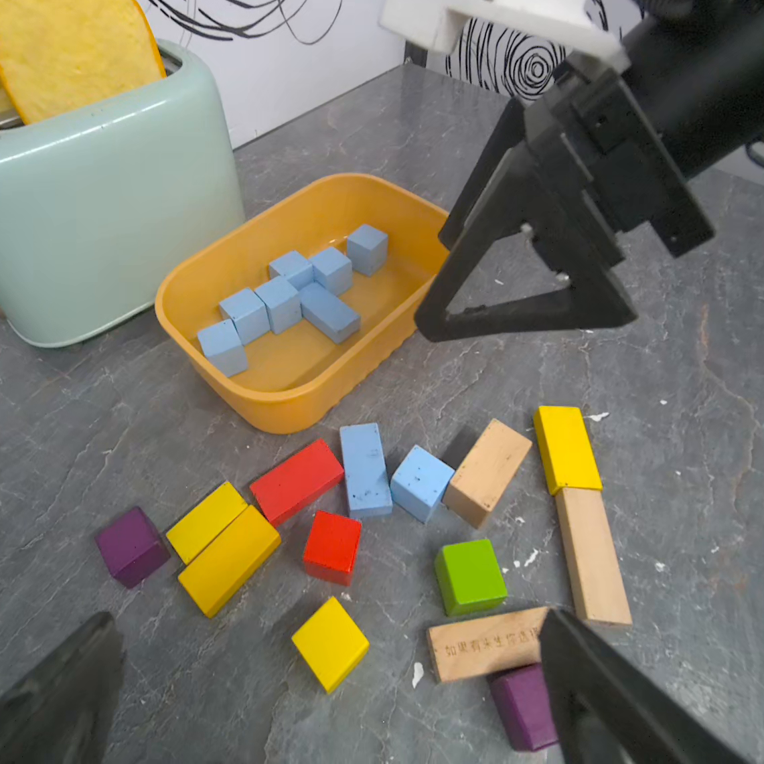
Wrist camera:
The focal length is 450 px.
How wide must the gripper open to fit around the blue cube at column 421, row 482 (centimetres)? 3.2 cm
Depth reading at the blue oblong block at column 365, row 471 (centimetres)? 30.8 cm
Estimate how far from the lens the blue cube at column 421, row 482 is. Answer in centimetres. 28.6 cm
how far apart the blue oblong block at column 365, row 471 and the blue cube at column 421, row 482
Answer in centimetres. 4.1 cm
